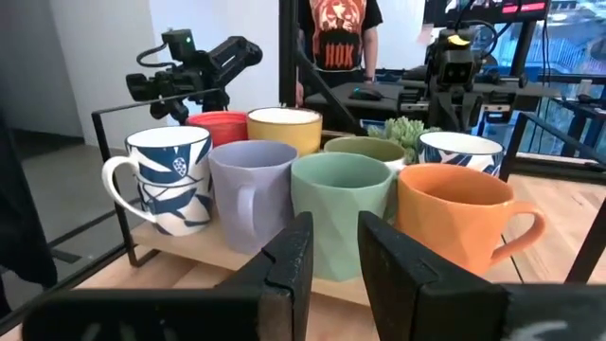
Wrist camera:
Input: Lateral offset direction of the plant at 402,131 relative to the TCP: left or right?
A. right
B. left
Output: A. right
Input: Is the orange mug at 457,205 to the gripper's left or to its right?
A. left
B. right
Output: B. right
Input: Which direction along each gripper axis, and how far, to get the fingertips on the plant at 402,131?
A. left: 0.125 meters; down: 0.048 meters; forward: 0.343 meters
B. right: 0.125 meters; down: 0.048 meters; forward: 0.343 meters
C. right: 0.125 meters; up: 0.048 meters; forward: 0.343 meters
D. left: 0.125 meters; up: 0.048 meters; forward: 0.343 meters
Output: B. right: 0.125 meters; down: 0.048 meters; forward: 0.343 meters
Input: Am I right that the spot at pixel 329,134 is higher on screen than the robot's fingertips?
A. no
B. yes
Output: B. yes
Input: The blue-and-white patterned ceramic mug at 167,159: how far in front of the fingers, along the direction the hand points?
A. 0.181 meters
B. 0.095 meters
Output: A. 0.181 meters
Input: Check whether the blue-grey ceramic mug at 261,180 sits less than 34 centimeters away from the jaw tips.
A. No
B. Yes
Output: B. Yes
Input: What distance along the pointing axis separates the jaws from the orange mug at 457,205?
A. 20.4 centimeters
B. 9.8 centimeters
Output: B. 9.8 centimeters
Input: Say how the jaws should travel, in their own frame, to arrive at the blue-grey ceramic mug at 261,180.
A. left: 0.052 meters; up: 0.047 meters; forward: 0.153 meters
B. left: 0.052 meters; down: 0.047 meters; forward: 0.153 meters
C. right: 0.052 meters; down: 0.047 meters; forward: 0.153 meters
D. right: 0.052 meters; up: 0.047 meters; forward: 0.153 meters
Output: B. left: 0.052 meters; down: 0.047 meters; forward: 0.153 meters
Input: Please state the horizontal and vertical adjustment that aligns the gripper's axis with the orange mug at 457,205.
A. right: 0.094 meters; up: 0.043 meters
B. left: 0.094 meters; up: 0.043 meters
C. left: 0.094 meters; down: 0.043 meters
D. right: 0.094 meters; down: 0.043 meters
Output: D. right: 0.094 meters; down: 0.043 meters
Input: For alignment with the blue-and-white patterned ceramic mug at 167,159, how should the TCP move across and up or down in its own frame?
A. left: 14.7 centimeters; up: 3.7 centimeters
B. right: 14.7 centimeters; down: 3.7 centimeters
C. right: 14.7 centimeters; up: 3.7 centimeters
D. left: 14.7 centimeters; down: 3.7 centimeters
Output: D. left: 14.7 centimeters; down: 3.7 centimeters
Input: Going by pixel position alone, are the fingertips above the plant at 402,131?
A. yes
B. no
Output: B. no
